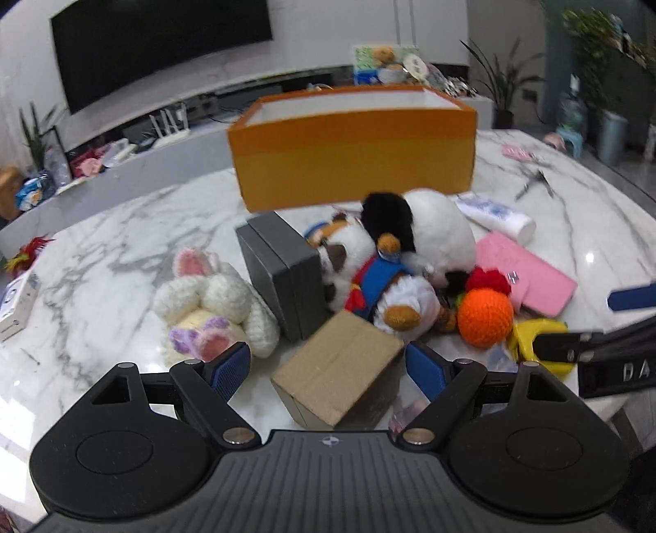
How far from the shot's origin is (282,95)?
450 mm

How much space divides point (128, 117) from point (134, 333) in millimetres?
1683

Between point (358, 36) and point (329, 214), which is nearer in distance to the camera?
point (329, 214)

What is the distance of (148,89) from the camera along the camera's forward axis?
1.216 metres

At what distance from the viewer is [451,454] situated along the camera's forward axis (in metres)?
0.052

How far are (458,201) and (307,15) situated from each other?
59.73 inches

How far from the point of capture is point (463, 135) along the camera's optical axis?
0.313 metres

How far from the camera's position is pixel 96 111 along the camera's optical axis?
117.7 centimetres

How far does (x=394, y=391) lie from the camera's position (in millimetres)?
168

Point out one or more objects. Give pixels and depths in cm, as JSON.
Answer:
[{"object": "blue vest", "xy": [381, 287], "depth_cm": 18.9}, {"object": "crocheted bunny", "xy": [209, 308], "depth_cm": 17.9}, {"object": "dark grey box", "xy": [283, 275], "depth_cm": 18.1}, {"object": "small cardboard box", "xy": [340, 369], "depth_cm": 14.2}]

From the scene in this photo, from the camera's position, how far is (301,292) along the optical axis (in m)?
0.194

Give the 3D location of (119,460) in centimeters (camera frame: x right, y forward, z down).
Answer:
(-4.3, 4.3, 3.8)

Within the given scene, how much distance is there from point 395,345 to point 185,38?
1643 mm

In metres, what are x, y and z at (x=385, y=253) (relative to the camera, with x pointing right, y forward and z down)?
(0.036, 0.198, -0.014)

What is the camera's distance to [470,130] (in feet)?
1.016

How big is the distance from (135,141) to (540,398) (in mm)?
1908

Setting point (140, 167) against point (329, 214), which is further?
point (140, 167)

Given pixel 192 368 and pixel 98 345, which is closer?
pixel 192 368
